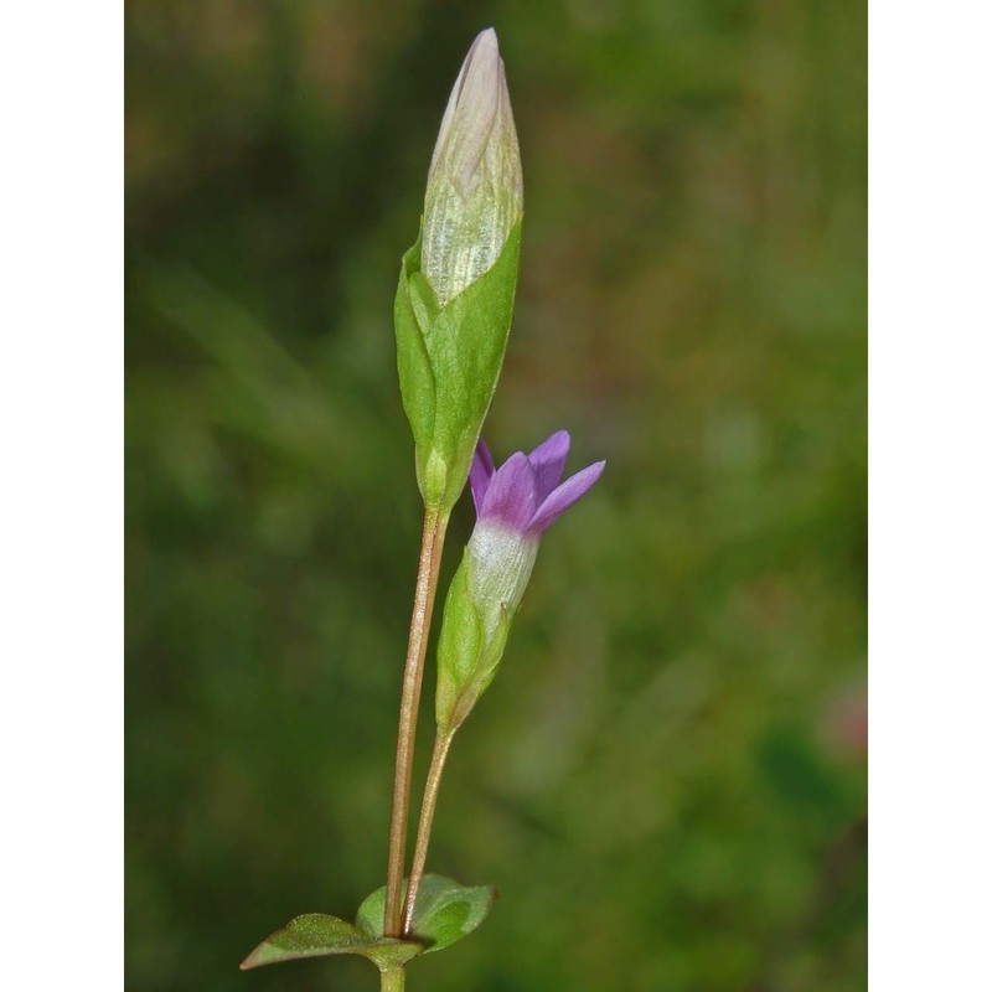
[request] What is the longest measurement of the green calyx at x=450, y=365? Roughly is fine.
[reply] 18 mm
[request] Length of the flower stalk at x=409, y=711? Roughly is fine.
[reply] 26 mm
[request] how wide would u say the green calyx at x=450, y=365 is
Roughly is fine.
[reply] 6 mm
